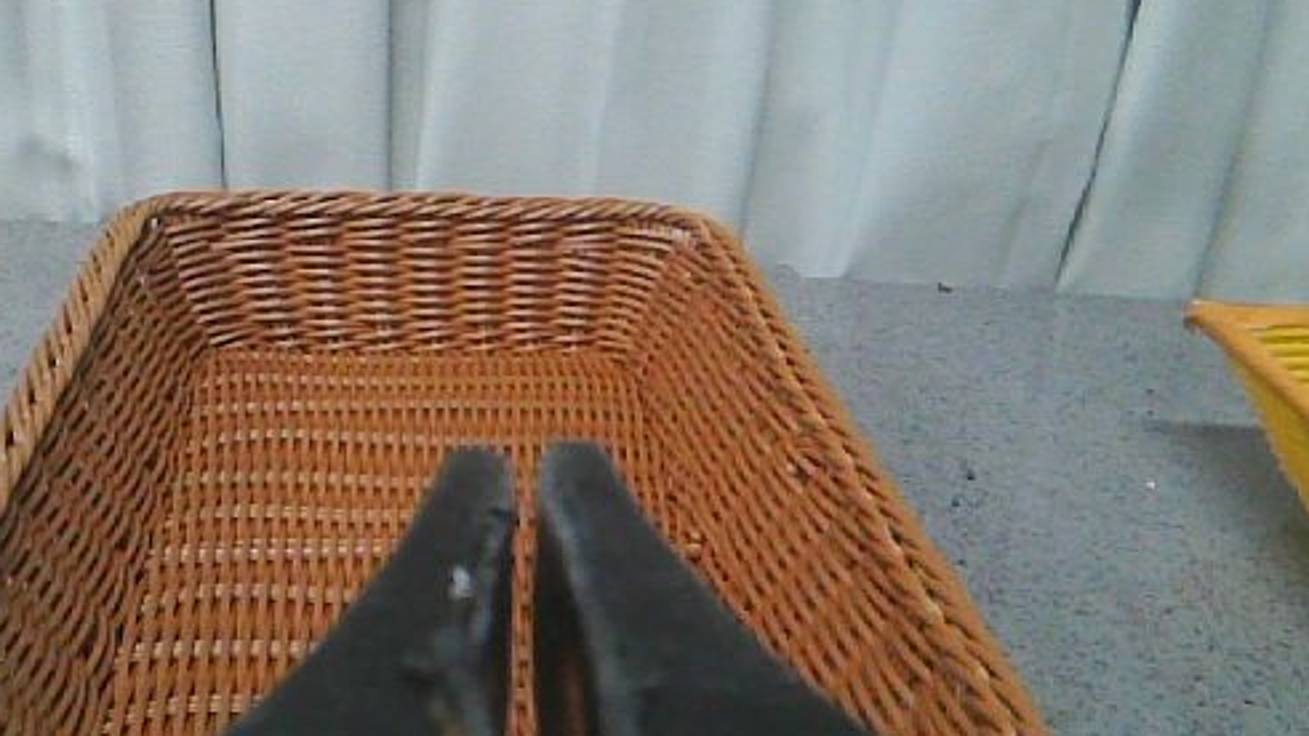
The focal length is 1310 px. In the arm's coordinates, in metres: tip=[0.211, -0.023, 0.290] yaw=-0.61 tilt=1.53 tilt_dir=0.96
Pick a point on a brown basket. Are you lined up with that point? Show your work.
Brown basket: pixel (249, 388)
Going straight down, the gripper lands: below the picture
Error right in the picture ≈ -0.075 m
Error up in the picture ≈ 0.333 m
Picture right, in the arm's axes = (cos(yaw), sin(yaw)) = (cos(-0.61), sin(-0.61)) = (0.820, -0.573)
Picture up, in the arm's axes = (-sin(yaw), cos(yaw)) = (0.573, 0.820)
Move = error right × picture right + error up × picture up = -0.075 × (0.820, -0.573) + 0.333 × (0.573, 0.820) = (0.129, 0.316) m
New position = tip + move = (0.211, -0.023) + (0.129, 0.316) = (0.340, 0.293) m
Length of the move = √(0.129² + 0.316²) = 0.341 m
Lined up (within 0.02 m)? 0.341 ≥ 0.02, so no
